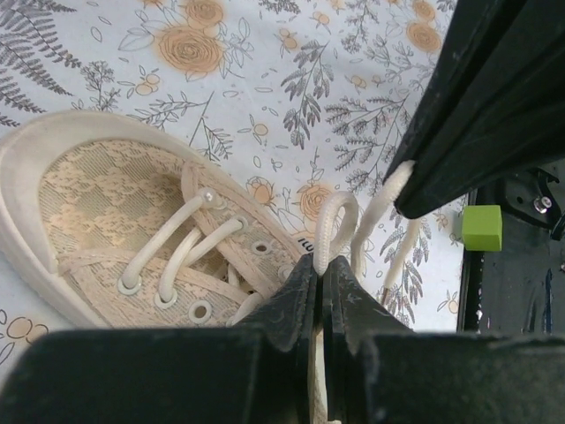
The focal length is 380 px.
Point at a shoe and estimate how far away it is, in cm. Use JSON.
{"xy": [135, 236], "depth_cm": 17.5}
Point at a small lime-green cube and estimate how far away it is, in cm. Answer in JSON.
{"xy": [481, 216], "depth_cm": 27.6}
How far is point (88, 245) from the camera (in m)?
0.158
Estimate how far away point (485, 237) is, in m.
0.271
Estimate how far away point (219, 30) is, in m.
0.281
